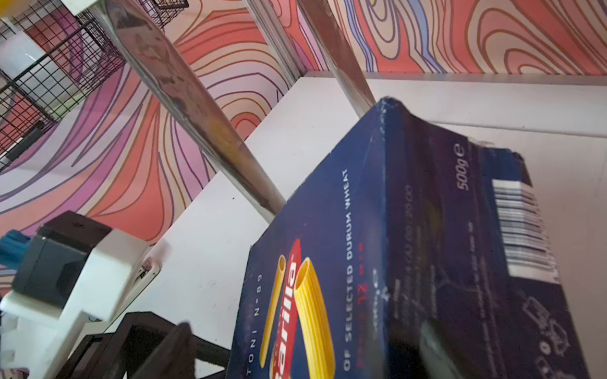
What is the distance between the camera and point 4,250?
0.528 feet

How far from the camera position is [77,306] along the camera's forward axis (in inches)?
6.39

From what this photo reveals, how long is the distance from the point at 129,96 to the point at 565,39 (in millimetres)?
661

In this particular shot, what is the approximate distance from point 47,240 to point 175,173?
55.9cm

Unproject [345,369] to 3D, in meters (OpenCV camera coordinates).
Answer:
(0.011, 0.043, 0.097)

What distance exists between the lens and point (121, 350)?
0.222 metres

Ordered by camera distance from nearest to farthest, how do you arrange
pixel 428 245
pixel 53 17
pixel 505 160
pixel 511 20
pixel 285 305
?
pixel 428 245
pixel 505 160
pixel 285 305
pixel 511 20
pixel 53 17

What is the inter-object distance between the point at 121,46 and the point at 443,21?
0.451 m

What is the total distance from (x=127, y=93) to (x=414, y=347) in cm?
64.6

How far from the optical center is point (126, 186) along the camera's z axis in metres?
0.644

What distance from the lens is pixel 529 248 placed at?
0.371 feet

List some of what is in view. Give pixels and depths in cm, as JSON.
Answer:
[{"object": "rigatoni box", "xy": [414, 251], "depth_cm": 10.0}]

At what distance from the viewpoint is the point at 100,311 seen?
166mm

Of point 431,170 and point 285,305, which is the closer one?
point 431,170

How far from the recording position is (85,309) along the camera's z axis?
16.3 cm

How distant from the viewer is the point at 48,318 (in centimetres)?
16.0

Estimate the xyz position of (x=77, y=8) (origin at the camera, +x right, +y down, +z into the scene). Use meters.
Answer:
(-0.131, -0.098, 0.189)

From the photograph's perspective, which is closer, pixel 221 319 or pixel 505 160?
pixel 505 160
